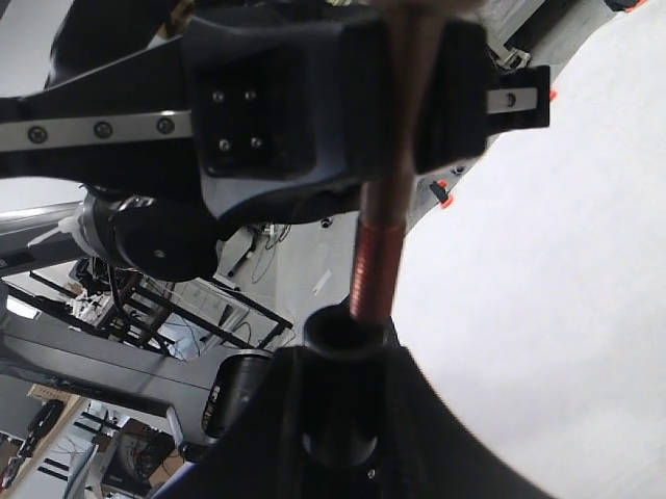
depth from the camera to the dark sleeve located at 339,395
99 millimetres

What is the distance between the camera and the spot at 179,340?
3018 millimetres

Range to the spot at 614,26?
543 millimetres

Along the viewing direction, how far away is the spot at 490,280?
487 millimetres

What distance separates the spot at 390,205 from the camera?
92 millimetres

